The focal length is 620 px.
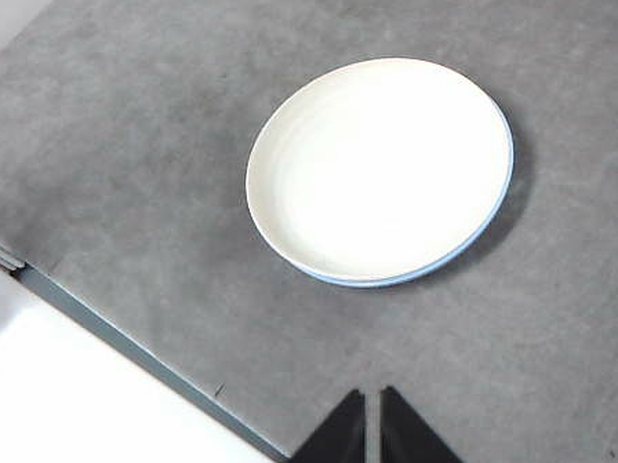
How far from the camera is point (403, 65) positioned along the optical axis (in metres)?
0.512

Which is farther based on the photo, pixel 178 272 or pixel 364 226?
pixel 178 272

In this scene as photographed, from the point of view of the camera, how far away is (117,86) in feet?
2.233

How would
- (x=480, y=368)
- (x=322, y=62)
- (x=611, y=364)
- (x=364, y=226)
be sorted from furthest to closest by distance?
(x=322, y=62) → (x=364, y=226) → (x=480, y=368) → (x=611, y=364)

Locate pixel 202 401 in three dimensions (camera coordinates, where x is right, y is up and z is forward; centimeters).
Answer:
(-7.7, -12.4, 45.8)

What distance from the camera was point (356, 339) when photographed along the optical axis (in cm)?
43.7

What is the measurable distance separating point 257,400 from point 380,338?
0.320 ft

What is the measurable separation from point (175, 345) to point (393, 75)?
0.916 feet

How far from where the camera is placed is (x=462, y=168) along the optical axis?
0.463 m

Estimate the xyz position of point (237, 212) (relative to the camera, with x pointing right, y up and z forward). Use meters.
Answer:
(-0.060, 0.016, 0.538)

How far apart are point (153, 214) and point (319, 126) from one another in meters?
0.168

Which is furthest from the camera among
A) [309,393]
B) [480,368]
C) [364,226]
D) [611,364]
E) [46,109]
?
[46,109]

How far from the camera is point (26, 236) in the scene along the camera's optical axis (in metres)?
0.610

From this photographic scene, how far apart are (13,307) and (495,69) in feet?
1.509

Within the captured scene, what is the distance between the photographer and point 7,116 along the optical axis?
2.357 ft

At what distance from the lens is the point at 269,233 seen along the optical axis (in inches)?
18.65

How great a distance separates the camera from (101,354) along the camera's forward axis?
0.510 m

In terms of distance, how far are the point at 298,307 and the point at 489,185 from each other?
0.168 metres

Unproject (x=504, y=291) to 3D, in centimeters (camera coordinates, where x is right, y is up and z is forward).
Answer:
(13.3, -4.1, 41.3)

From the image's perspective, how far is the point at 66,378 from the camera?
509 mm

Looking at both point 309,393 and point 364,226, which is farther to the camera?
point 364,226

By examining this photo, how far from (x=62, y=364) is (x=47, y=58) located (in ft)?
1.295

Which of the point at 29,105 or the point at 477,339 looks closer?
the point at 477,339
